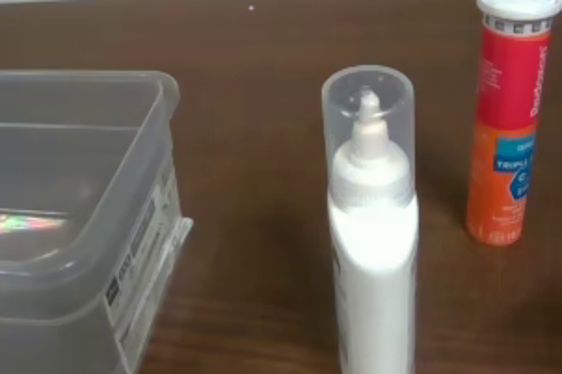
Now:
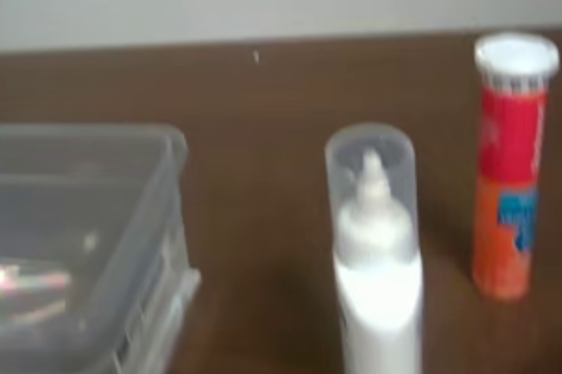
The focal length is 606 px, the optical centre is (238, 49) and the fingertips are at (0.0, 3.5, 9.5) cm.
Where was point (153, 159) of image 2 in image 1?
[145, 104]
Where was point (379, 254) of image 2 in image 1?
[375, 195]
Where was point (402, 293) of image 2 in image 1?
[397, 234]
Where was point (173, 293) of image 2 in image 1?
[165, 237]
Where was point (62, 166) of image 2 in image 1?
[54, 113]
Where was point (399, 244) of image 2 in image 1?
[395, 185]
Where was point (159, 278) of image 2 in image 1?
[149, 221]
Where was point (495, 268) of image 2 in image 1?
[490, 214]
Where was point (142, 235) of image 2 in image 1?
[132, 178]
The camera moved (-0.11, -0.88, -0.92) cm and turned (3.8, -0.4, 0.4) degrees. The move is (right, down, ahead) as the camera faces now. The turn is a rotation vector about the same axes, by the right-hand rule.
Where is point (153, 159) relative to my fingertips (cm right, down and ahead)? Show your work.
Same point in image 1: (145, 104)
Lens distortion: small
Corrected for the turn = (145, 104) rotated by (-3.8, 0.4, -0.4) degrees = (149, 145)
Parallax in y = 145 - 159 = -14 px
Pixels from centre = 145 - 49 = 96 px
Depth = (focal length * move down - pixels from centre * move ahead) / parallax = (606 * (-0.88) - 96 * (-0.92)) / (-14) = (-533.28 - (-88.32)) / (-14) = -444.96 / (-14) = 31.8 cm
Right of the camera = (x - centre x) * depth / focal length = (153 - 238) * 31.8 / 606 = -4.5 cm
Down from the camera = (y - centre y) * depth / focal length = (159 - 49) * 31.8 / 606 = 5.8 cm
Offset = (right, down, depth) - fingertips = (-4.5, 5.8, 31.8) - (0.0, 3.5, 9.5) = (-4.5, 2.3, 22.3) cm
Between the fingers? no
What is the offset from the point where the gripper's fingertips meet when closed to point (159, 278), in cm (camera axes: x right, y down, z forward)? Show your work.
Same point in image 1: (149, 221)
Lens distortion: small
Corrected for the turn = (149, 221) rotated by (-3.8, 0.4, -0.4) degrees = (153, 266)
Parallax in y = 266 - 278 = -12 px
Pixels from centre = 266 - 49 = 217 px
Depth = (focal length * move down - pixels from centre * move ahead) / parallax = (606 * (-0.88) - 217 * (-0.92)) / (-12) = (-533.28 - (-199.64)) / (-12) = -333.64 / (-12) = 27.8 cm
Right of the camera = (x - centre x) * depth / focal length = (159 - 238) * 27.8 / 606 = -3.6 cm
Down from the camera = (y - centre y) * depth / focal length = (278 - 49) * 27.8 / 606 = 10.5 cm
Offset = (right, down, depth) - fingertips = (-3.6, 10.5, 27.8) - (0.0, 3.5, 9.5) = (-3.6, 7.0, 18.3) cm
Between the fingers? no
